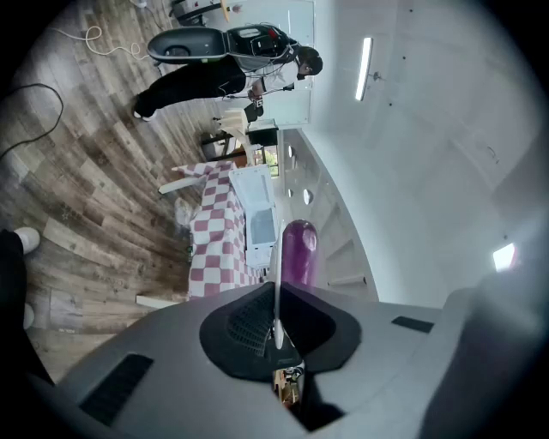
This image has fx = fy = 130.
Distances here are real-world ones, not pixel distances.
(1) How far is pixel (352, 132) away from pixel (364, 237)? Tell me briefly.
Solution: My estimate is 11 feet.
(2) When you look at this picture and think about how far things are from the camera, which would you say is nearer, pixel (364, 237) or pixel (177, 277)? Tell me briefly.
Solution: Pixel (177, 277) is closer.
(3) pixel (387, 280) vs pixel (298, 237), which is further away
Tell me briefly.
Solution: That's pixel (387, 280).
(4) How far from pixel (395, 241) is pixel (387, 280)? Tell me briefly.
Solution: 2 feet
